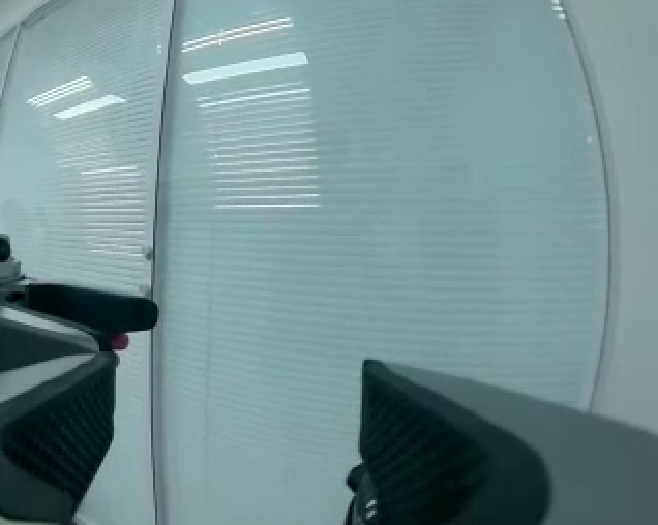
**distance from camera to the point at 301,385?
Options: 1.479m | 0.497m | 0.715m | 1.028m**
0.715m

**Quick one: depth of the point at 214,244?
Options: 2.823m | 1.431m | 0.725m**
0.725m

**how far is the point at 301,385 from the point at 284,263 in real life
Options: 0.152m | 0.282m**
0.282m

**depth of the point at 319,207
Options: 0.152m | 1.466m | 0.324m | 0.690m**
0.690m

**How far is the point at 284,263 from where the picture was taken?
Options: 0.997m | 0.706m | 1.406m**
0.706m

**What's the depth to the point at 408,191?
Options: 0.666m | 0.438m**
0.666m

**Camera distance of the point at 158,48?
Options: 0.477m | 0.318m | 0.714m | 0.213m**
0.714m

